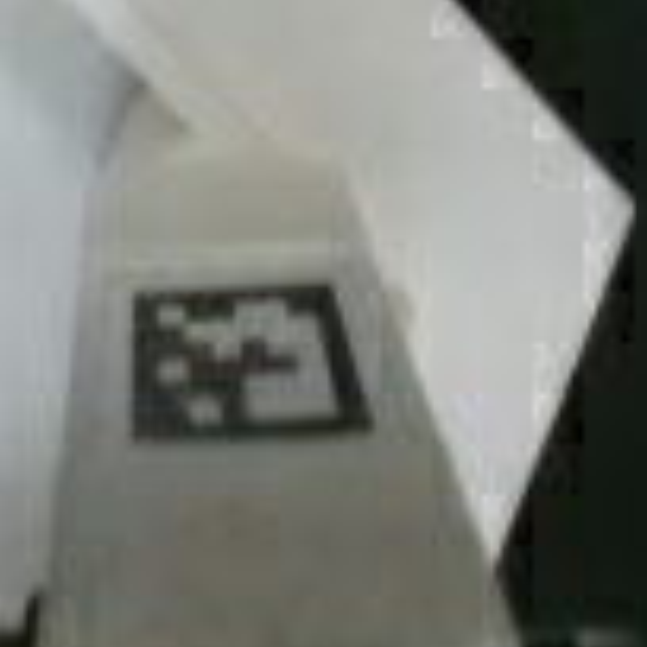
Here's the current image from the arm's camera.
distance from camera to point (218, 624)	0.066 m
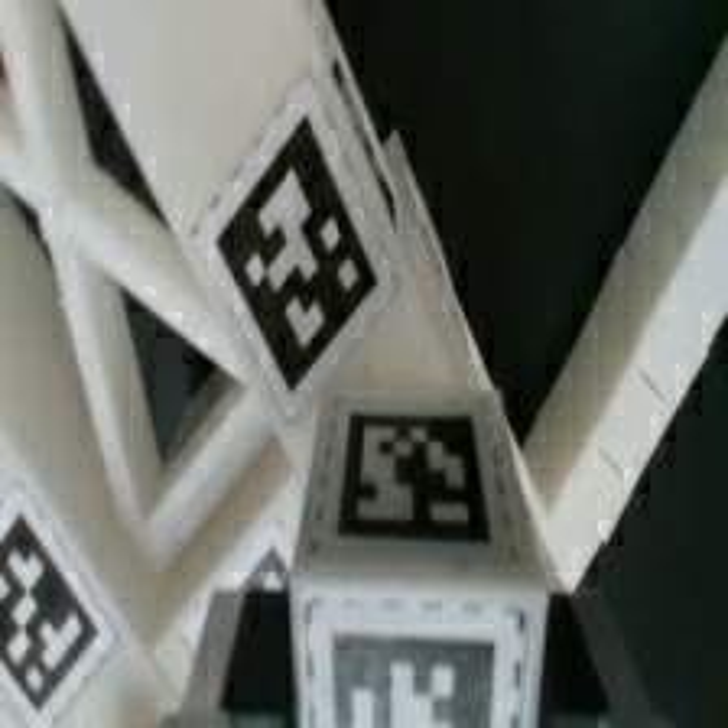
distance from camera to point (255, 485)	0.098 m
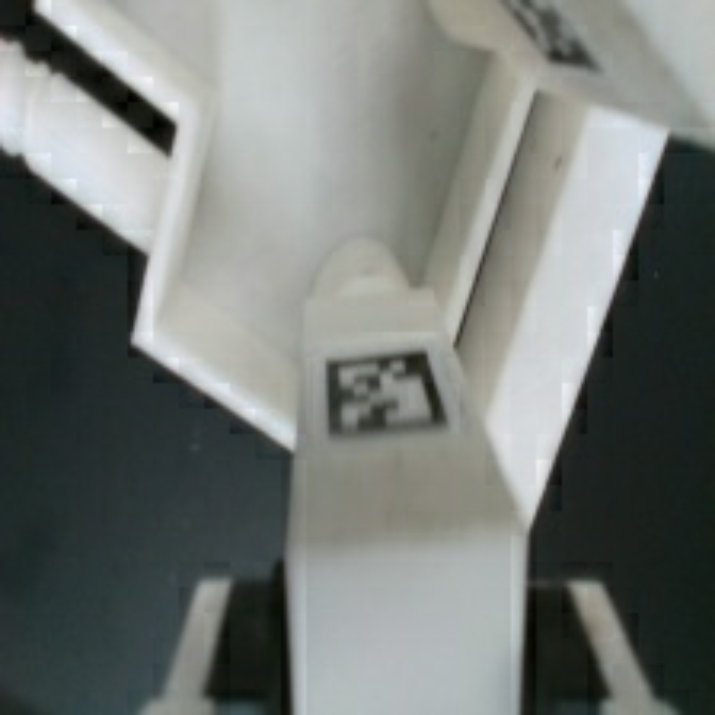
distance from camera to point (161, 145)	0.137 m
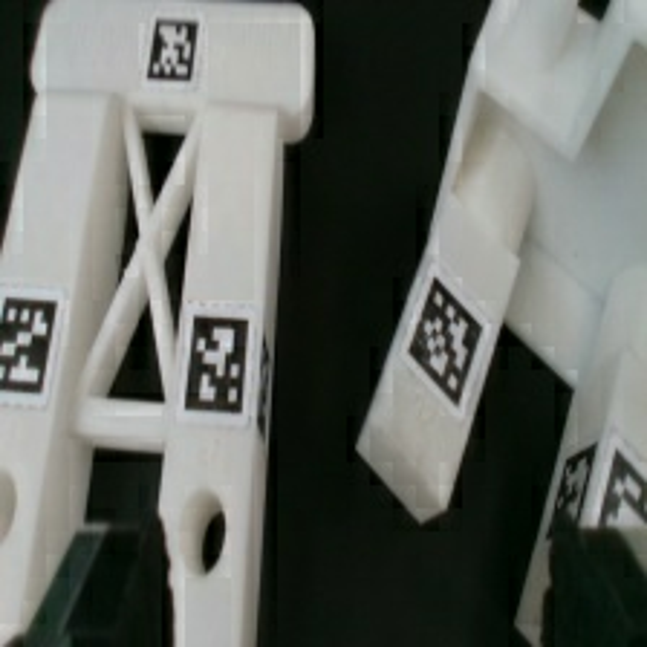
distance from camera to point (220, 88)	0.199 m
